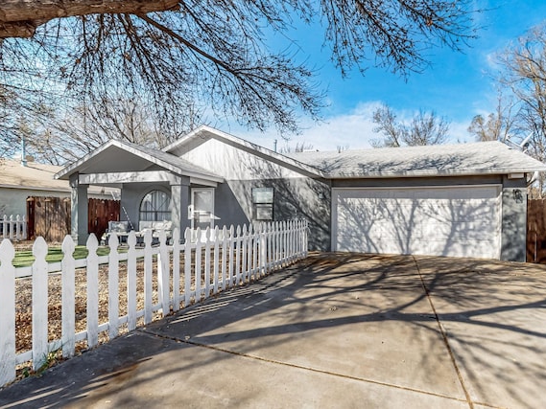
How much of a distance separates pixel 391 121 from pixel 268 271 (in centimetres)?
2279

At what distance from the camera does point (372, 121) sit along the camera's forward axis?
996 inches

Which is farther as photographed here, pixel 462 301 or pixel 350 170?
pixel 350 170

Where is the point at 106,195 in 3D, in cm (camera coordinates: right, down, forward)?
(-1082, -57, 2076)

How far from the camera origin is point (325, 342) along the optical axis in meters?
3.20

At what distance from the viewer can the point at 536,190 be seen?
21.6 m

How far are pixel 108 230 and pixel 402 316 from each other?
11288mm

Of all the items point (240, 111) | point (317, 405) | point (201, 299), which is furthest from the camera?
point (240, 111)

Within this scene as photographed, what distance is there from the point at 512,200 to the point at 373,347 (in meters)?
8.04

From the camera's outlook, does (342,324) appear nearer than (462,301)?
Yes

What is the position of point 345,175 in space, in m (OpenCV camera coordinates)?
(2.34, -0.92, 9.93)

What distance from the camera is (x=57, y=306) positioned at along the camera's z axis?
4393 millimetres

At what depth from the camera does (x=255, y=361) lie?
2785 millimetres

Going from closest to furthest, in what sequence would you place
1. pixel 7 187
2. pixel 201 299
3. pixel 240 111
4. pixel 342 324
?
pixel 342 324
pixel 201 299
pixel 240 111
pixel 7 187

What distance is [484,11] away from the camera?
409cm

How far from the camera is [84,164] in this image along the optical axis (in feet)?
34.1

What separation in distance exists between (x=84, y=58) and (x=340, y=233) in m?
8.15

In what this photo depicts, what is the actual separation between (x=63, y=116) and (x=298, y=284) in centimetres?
685

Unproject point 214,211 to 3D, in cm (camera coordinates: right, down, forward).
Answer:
(-216, 25, 1169)

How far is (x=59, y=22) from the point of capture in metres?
5.40

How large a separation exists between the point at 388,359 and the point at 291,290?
8.34 ft

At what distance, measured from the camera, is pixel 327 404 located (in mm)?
2167

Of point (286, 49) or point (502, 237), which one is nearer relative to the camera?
point (286, 49)
